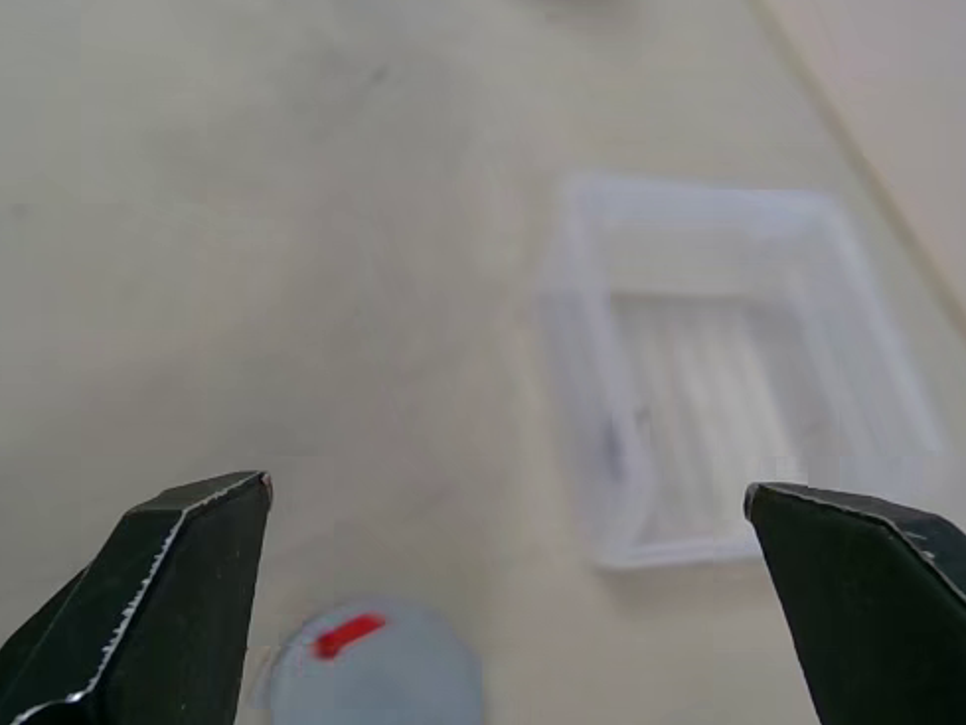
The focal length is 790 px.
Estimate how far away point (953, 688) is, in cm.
6.6
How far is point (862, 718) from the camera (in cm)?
7.9
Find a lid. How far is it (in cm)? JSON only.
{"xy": [376, 702], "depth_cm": 17.7}
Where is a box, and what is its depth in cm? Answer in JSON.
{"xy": [727, 396], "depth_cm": 25.7}
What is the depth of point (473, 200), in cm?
25.8
